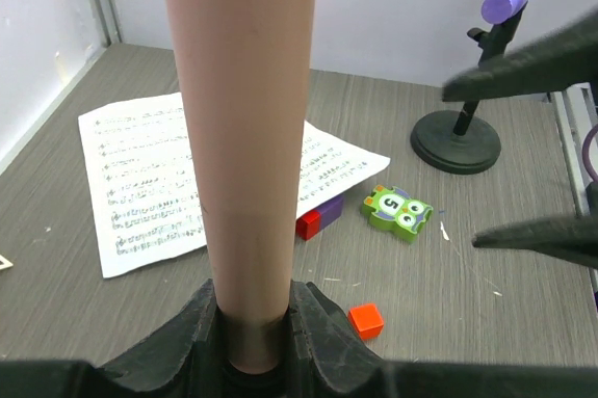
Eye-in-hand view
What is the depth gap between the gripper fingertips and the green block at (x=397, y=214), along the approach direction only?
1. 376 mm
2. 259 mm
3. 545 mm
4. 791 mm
2
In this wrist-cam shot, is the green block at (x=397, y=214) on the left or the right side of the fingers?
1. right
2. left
1
